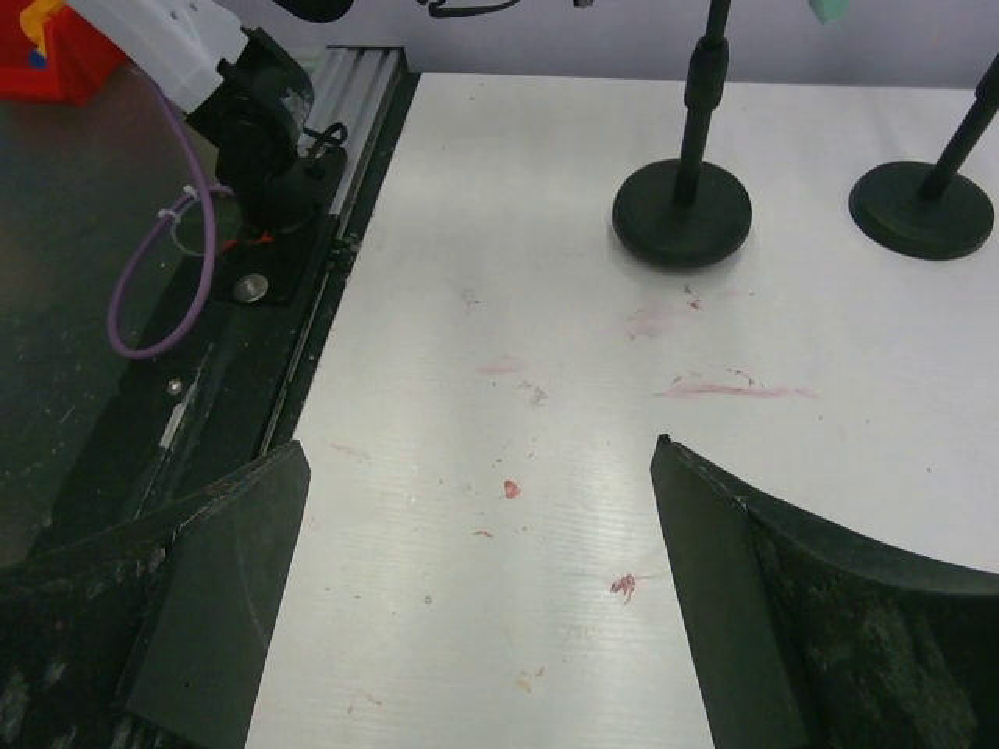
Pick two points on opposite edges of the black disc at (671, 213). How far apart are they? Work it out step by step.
Real size ≈ 11.1 cm
Edge pixels: (614, 208), (749, 222)
Size in the image = √((749 − 614)² + (222 − 208)²) = 136 px
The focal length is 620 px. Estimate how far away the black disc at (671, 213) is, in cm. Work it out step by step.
Distance = focal length × real size / size in the image = 620 × 11.1 / 136 = 50.6 cm
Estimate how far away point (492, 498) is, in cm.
40.0
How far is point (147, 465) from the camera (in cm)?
42.4
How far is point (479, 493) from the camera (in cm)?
40.2
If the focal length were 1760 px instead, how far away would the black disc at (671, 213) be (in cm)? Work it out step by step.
Distance = focal length × real size / size in the image = 1760 × 11.1 / 136 = 143.6 cm
